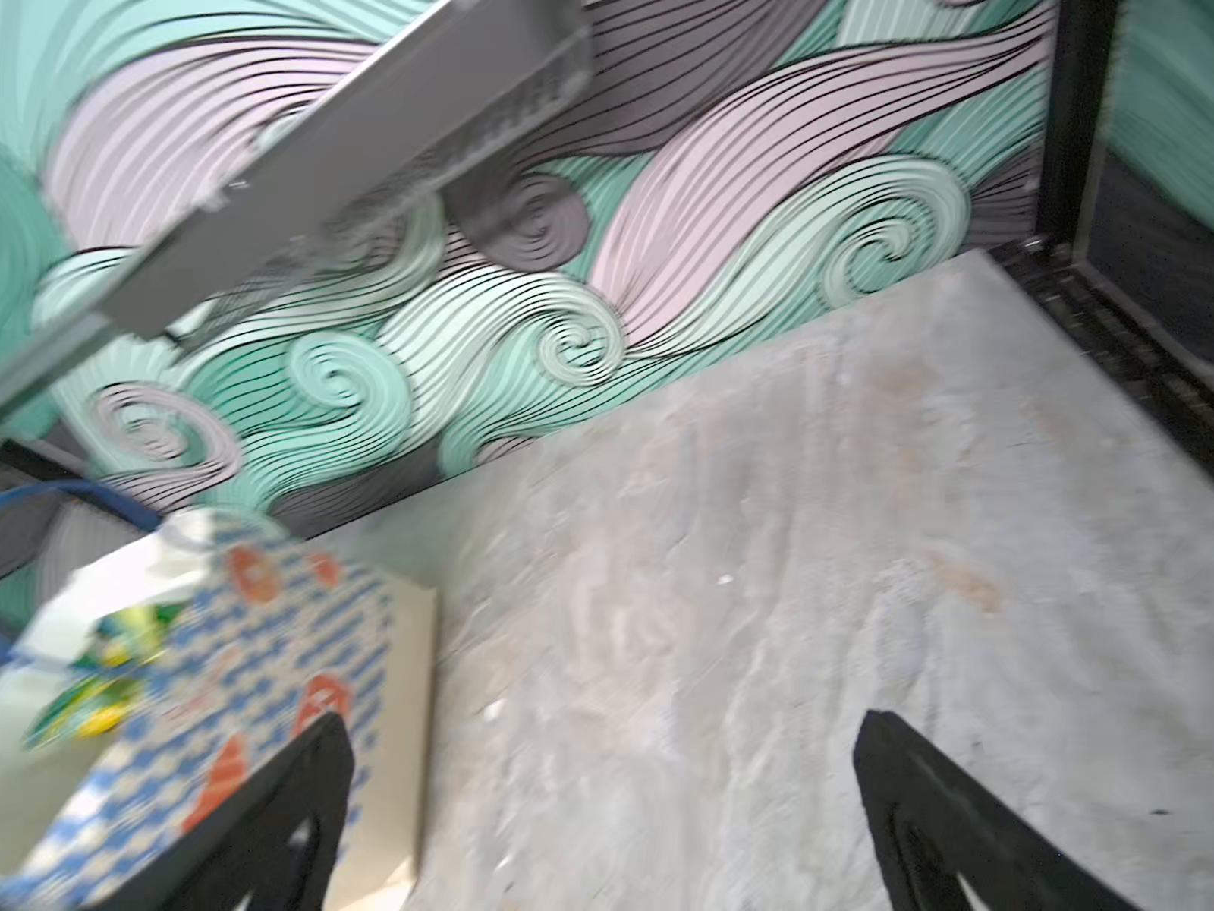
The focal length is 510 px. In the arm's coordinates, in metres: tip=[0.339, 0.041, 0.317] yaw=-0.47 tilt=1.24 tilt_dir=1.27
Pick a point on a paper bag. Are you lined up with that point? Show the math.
Paper bag: pixel (294, 631)
Going straight down, the gripper lands at: (832, 878)
Offset right in the picture ≈ -0.306 m
Offset up in the picture ≈ 0.133 m
Picture right, in the arm's axes = (cos(yaw), sin(yaw)) = (cos(-0.47), sin(-0.47)) = (0.892, -0.453)
Picture up, in the arm's axes = (-sin(yaw), cos(yaw)) = (0.453, 0.892)
Move = offset right × picture right + offset up × picture up = -0.306 × (0.892, -0.453) + 0.133 × (0.453, 0.892) = (-0.213, 0.257) m
Target = tip + move = (0.339, 0.041) + (-0.213, 0.257) = (0.126, 0.298) m
Length of the move = √((-0.213)² + 0.257²) = 0.334 m
Lined up (within 0.02 m)? 0.334 ≥ 0.02, so no
